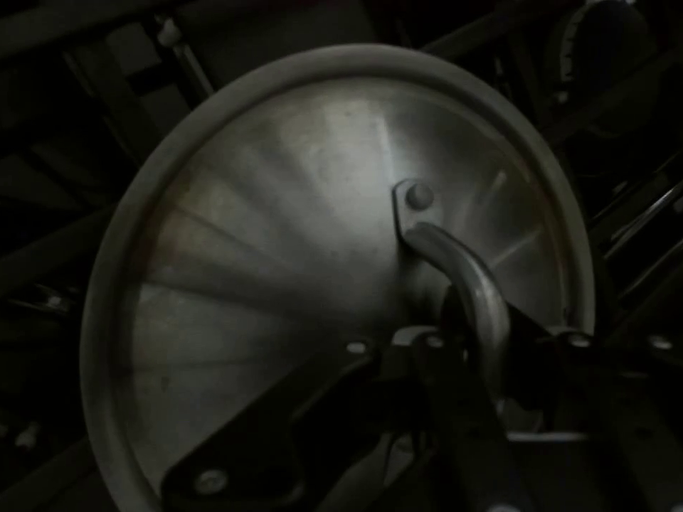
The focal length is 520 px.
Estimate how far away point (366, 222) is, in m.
0.167
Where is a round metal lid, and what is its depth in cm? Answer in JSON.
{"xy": [253, 264], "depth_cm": 15.3}
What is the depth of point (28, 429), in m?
0.164
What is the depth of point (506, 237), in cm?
19.8
